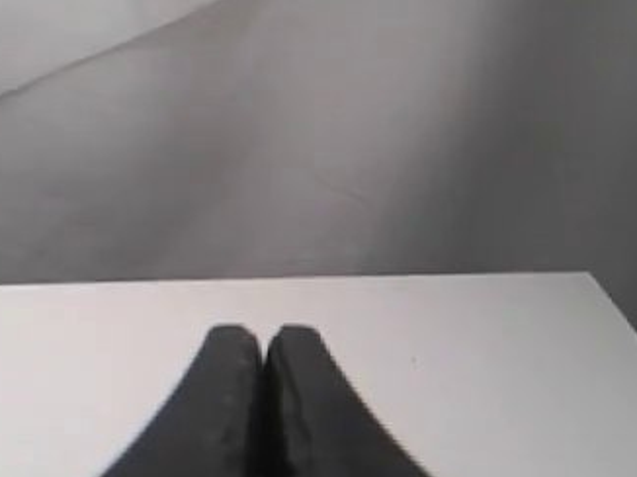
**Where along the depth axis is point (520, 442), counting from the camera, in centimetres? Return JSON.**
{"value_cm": 58.1}

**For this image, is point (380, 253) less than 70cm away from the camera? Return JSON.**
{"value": false}

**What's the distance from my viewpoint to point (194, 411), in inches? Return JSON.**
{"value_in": 3.6}

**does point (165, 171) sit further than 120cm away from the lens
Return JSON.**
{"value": false}

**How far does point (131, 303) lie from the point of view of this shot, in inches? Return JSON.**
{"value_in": 28.4}

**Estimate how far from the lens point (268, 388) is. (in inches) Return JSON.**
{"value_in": 4.0}

